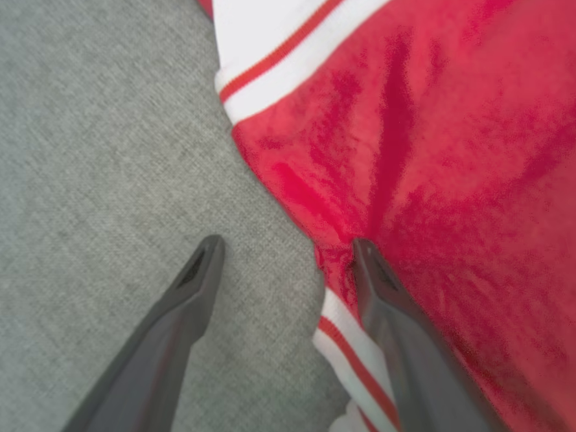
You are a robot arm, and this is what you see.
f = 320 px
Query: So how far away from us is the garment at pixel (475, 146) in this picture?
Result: 9.0 centimeters.
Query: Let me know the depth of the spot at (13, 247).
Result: 9.4 centimeters.
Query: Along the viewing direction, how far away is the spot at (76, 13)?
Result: 9.7 centimeters.
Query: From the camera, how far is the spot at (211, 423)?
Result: 9.1 centimeters.
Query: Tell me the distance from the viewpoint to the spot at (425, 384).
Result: 6.2 centimeters.
